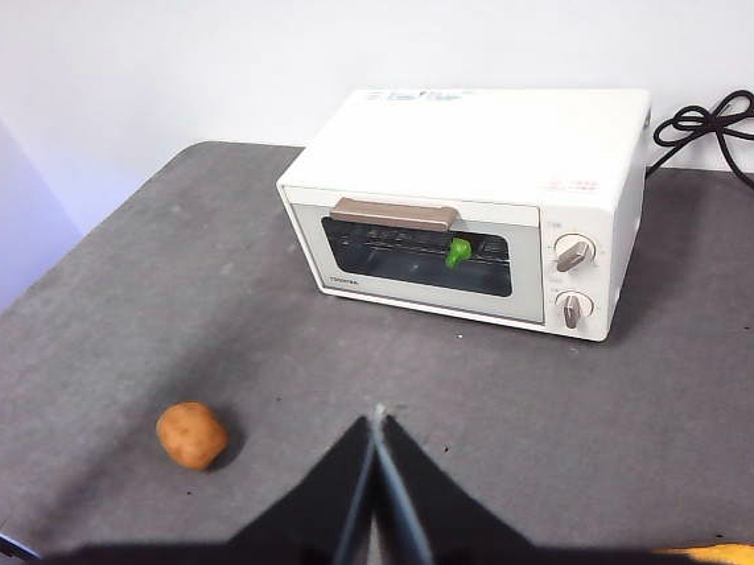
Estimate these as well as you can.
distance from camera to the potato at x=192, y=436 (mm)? 632mm.
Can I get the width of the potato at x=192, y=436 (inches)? Approximately 3.0in.
